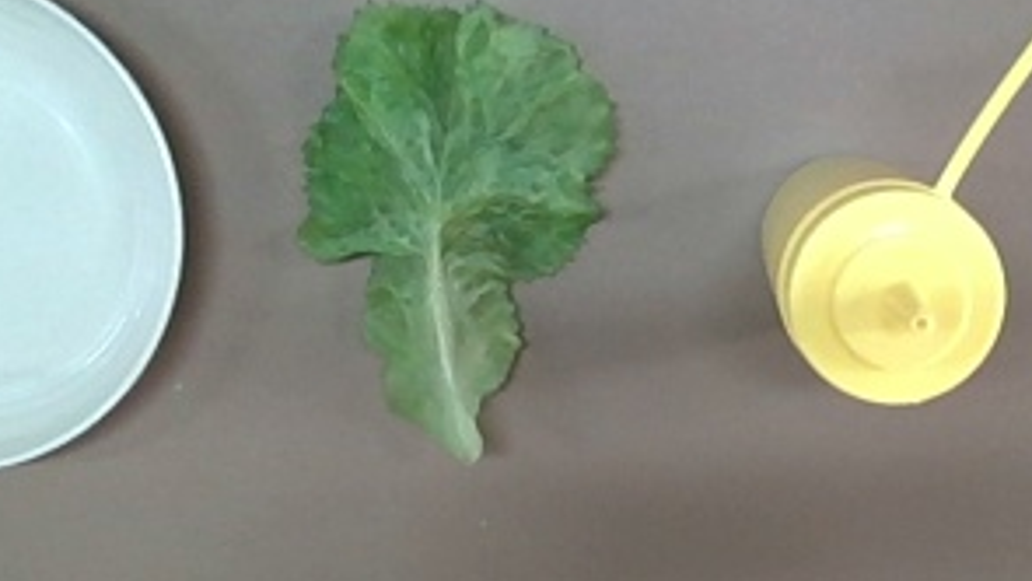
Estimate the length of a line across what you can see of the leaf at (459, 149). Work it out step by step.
Actual size ≈ 13.9 cm
Edge pixels: (365, 335), (523, 23)
Apparent size = √((523 - 365)² + (335 - 23)²) = 350 px
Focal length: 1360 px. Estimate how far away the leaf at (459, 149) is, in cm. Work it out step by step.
Depth = focal length · actual size / apparent size = 1360 · 13.9 / 350 = 54.0 cm
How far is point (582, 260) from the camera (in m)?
0.544
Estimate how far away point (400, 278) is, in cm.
53.1
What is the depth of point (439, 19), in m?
0.526
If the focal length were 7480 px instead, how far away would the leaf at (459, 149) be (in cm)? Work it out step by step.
Depth = focal length · actual size / apparent size = 7480 · 13.9 / 350 = 297.1 cm
